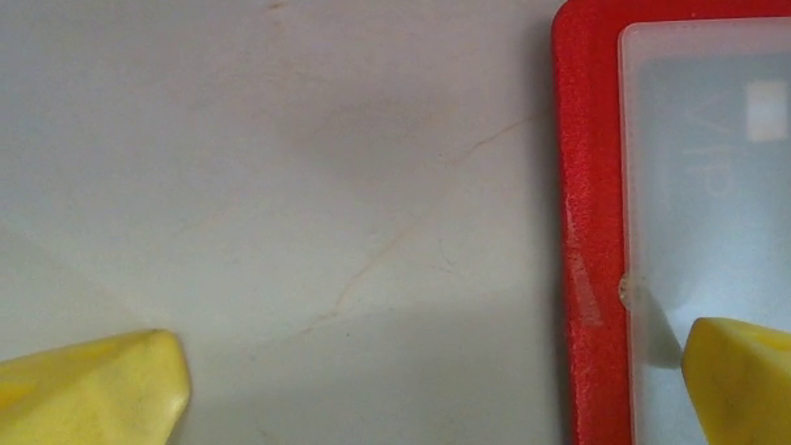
Query: In a straight line, how far is the red cover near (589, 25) from the fingertips, in centimeters?
Result: The gap is 6.7 centimetres.
